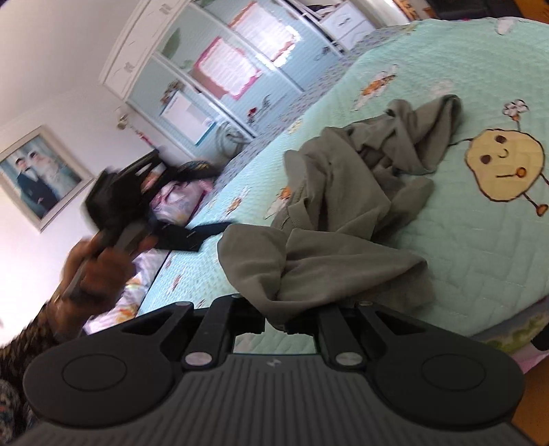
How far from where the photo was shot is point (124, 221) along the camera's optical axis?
21.5 centimetres

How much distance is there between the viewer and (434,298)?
0.489ft

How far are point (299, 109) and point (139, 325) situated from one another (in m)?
1.268

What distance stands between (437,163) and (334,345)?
0.779 feet

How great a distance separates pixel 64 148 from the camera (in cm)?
166.5

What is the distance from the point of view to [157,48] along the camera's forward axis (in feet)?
6.767

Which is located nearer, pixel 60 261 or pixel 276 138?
pixel 276 138

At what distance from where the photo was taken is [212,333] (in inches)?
2.77

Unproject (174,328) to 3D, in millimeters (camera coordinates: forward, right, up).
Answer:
(71, -32, -33)

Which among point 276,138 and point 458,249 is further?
point 276,138

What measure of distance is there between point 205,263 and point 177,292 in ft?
0.532

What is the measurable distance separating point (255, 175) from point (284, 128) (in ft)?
1.164

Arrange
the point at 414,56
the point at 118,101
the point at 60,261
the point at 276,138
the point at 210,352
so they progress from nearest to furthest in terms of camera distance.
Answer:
the point at 210,352 → the point at 414,56 → the point at 276,138 → the point at 60,261 → the point at 118,101

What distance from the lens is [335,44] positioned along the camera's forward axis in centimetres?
193.1

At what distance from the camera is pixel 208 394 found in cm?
4.7

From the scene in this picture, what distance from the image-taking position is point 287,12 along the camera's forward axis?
179.1 centimetres

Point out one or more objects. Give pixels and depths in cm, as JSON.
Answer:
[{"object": "mint quilt", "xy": [480, 257], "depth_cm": 13.4}]

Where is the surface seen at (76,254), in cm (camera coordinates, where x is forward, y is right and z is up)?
(18.8, -19.1, -2.9)
